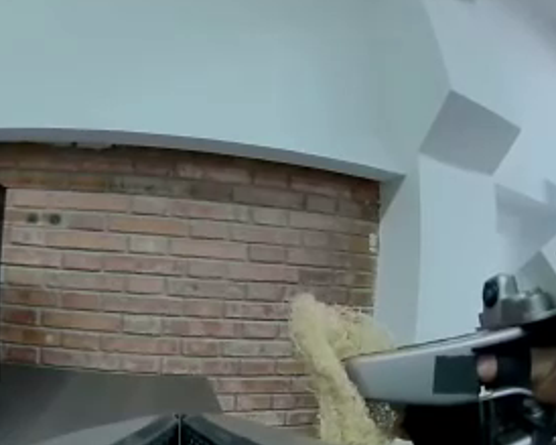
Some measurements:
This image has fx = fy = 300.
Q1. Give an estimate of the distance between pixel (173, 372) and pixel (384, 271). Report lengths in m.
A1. Around 0.767 m, point to point.

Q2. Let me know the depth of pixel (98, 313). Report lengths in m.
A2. I'd estimate 0.728 m.

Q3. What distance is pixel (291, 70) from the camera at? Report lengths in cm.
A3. About 92.4 cm.

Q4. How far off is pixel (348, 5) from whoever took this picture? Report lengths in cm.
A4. Pixel (348, 5) sits about 107.4 cm away.

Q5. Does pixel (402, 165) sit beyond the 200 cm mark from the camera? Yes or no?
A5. No.

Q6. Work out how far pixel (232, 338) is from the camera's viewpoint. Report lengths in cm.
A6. Around 87.5 cm.

